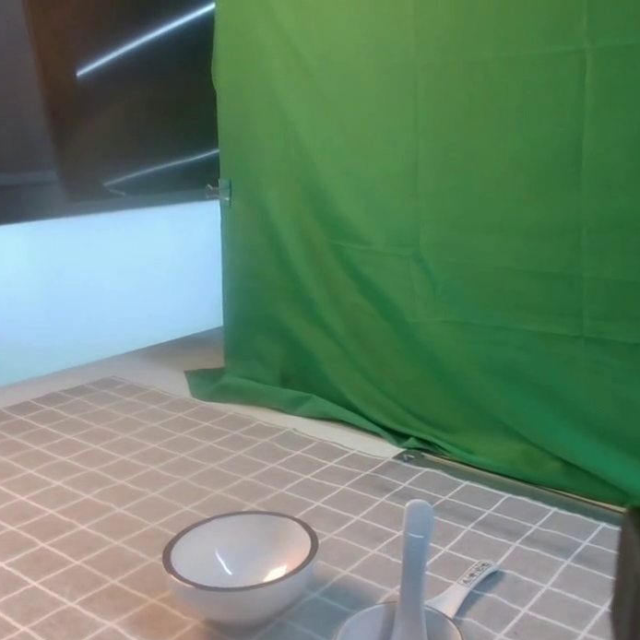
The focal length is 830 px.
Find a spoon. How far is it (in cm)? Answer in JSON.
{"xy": [410, 637], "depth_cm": 48.8}
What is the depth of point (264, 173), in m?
1.012
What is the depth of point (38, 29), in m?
1.761
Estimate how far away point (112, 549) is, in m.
0.727
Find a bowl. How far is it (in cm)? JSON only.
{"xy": [239, 559], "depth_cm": 66.0}
